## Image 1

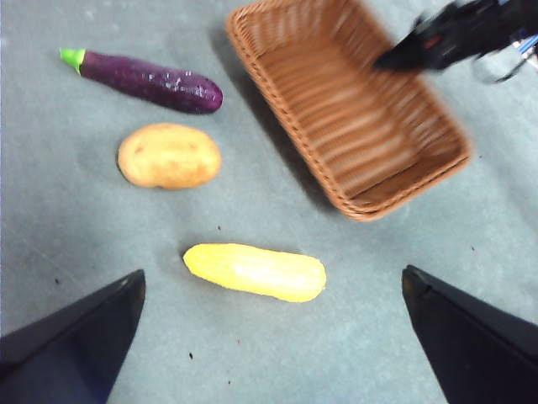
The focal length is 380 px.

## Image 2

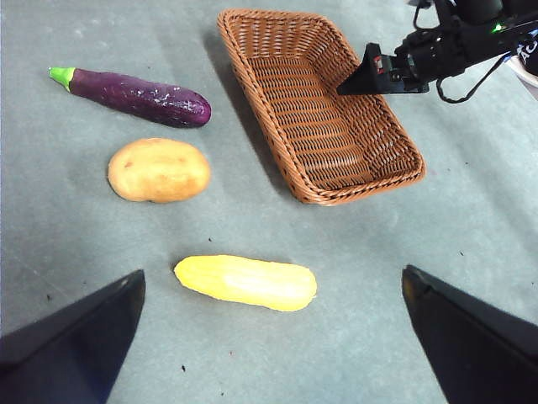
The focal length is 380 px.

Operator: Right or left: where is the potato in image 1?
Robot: Left
